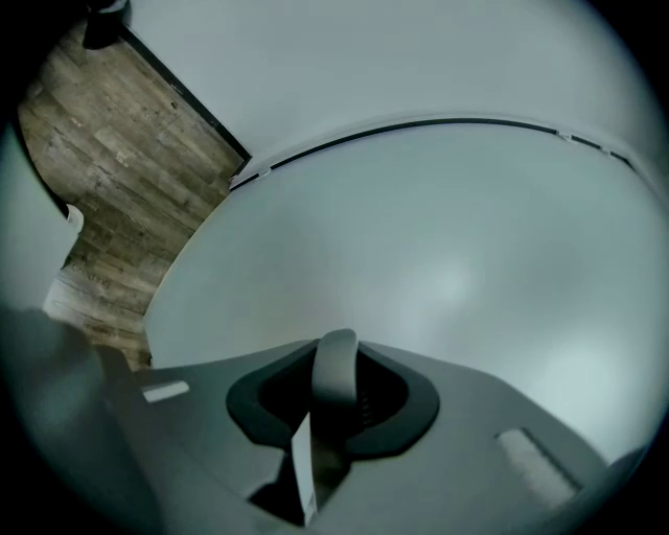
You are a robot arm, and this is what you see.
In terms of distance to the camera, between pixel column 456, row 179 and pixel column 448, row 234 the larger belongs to pixel column 456, row 179.
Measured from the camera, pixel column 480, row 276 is 0.215 metres away.
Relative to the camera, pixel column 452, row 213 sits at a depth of 0.289 metres.
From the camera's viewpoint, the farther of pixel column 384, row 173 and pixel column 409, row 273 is pixel column 384, row 173.
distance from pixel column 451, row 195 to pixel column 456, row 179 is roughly 0.079 metres
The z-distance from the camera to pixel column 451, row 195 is 0.311 metres.
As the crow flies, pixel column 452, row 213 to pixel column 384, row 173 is 0.232 metres.
